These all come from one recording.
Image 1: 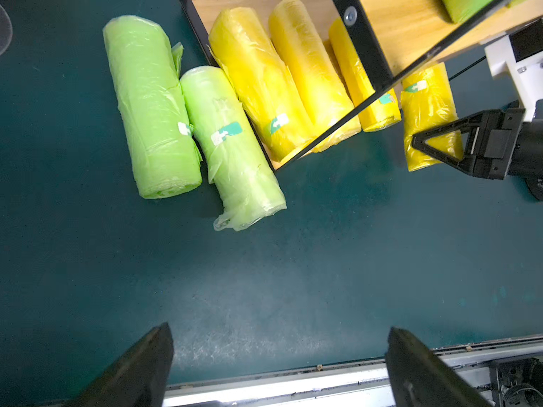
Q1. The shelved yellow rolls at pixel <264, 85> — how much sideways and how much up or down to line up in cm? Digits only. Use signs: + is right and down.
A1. -1.5, -8.1

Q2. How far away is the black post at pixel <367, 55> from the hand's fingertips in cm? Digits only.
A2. 13.0

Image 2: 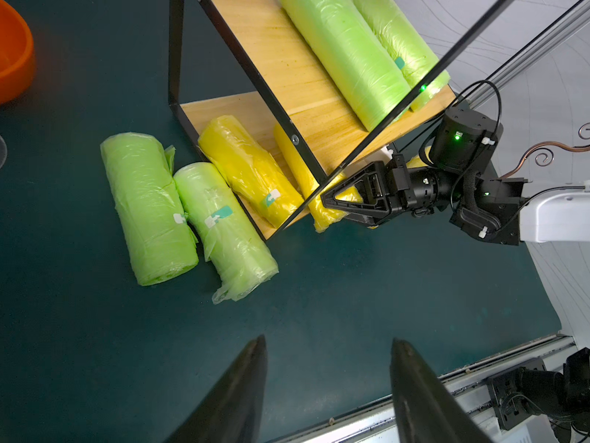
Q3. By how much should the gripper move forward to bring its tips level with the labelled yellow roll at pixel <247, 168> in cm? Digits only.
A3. 20.4

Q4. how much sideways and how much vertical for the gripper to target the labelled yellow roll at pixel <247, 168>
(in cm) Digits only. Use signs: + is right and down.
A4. -9.0, -0.6

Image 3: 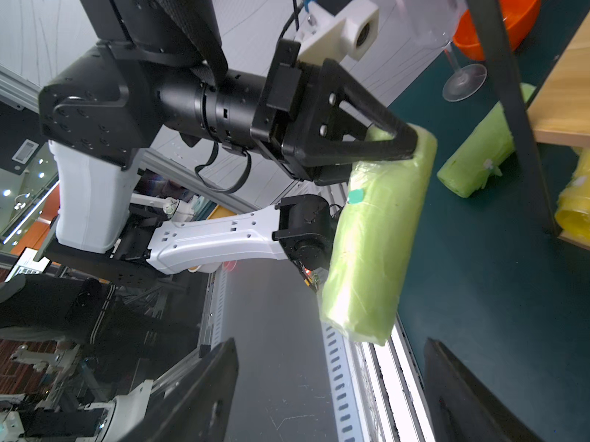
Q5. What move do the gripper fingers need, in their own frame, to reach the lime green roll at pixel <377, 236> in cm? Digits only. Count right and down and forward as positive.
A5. +3.4, -0.8, +7.2

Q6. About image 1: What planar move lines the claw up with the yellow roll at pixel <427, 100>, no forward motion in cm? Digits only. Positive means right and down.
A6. +18.0, -6.3

